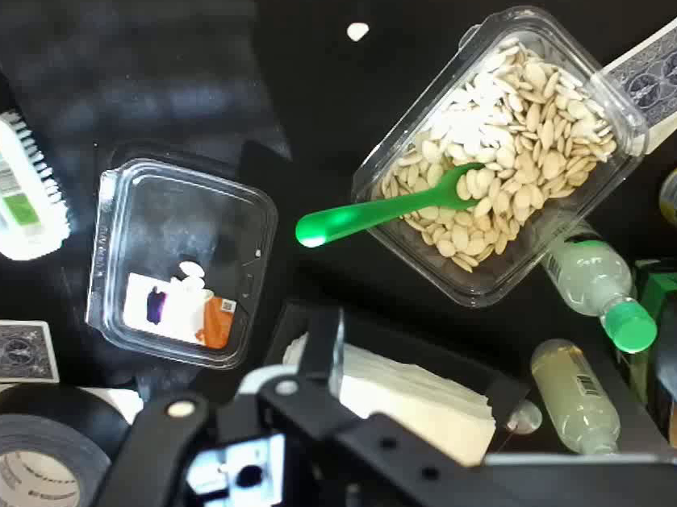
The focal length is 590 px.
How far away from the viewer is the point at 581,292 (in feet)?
1.243

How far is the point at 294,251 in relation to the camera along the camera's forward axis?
0.501 m

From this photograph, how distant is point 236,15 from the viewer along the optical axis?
17.02 inches

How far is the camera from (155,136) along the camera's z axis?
470mm

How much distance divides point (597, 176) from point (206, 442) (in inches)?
14.58

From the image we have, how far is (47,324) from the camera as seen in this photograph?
1.779ft

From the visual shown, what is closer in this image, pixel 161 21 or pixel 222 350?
pixel 161 21

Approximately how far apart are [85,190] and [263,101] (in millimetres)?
162

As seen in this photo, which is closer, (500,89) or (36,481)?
(500,89)

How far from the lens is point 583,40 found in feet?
1.375

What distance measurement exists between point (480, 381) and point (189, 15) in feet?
1.198

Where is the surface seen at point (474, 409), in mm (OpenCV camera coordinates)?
(111, 127, 472)

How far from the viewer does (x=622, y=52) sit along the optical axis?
0.420 meters

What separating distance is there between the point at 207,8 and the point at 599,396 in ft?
1.340

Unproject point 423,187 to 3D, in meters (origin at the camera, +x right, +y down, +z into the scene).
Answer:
(0.064, -0.049, 0.438)

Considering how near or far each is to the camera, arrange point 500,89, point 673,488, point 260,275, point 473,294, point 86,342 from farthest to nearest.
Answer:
point 86,342 > point 260,275 > point 473,294 > point 500,89 > point 673,488

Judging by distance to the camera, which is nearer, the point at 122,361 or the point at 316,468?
the point at 316,468

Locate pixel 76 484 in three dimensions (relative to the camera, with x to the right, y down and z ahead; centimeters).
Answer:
(-24.0, 21.3, 57.0)

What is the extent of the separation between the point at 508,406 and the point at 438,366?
71 millimetres

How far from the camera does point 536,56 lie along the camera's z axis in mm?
386

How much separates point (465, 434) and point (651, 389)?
5.87 inches

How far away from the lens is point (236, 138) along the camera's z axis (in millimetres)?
466

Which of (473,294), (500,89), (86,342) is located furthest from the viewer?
(86,342)
